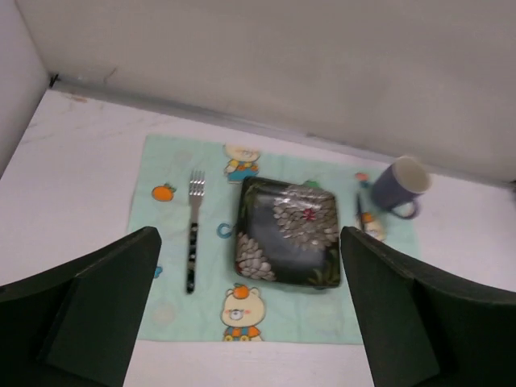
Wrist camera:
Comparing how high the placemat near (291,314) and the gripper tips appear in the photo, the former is lower.
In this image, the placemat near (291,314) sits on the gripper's right.
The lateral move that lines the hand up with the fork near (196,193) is 10.9 cm to the left.
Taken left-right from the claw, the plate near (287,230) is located 5.6 cm to the right.
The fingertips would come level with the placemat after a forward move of 9.6 cm.
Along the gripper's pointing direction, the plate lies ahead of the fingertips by 23.6 cm.
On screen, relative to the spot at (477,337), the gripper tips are higher.
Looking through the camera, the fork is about 57.0 cm away.
